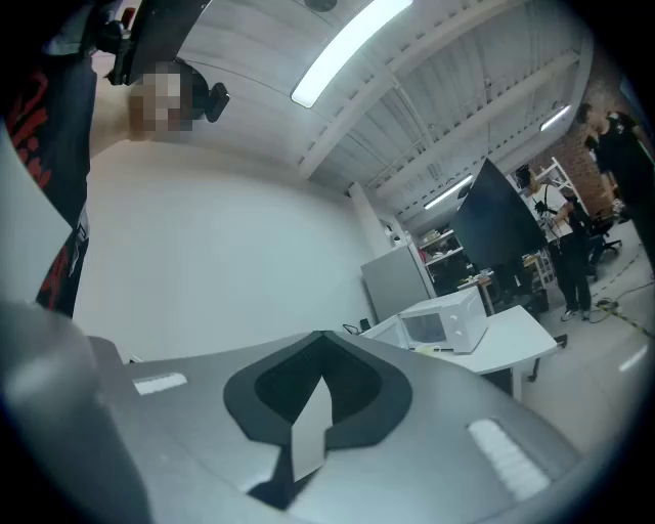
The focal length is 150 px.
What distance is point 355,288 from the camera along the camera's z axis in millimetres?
1511

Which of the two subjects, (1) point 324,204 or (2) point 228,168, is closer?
(2) point 228,168

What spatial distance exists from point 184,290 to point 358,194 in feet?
7.915

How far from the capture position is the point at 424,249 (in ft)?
11.283

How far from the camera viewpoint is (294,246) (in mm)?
1275

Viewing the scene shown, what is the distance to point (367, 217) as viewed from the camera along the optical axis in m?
2.190

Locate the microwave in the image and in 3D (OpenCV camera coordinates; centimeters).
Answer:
(446, 321), at (58.4, 31.4, 60.6)

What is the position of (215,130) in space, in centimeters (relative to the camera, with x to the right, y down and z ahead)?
(-108.9, -124.8, 106.1)

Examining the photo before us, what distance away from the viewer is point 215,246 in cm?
87.5

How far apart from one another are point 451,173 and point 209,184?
423.6 centimetres

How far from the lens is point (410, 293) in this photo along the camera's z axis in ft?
3.884

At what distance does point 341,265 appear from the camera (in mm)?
1528

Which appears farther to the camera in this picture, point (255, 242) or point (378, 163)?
point (378, 163)

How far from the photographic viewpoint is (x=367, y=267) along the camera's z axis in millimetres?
1457

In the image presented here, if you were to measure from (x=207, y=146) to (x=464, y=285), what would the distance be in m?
4.324

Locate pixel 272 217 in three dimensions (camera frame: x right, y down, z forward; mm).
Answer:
(-460, -342, 1266)

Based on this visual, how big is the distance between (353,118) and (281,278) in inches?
64.49

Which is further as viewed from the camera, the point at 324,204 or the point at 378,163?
the point at 378,163
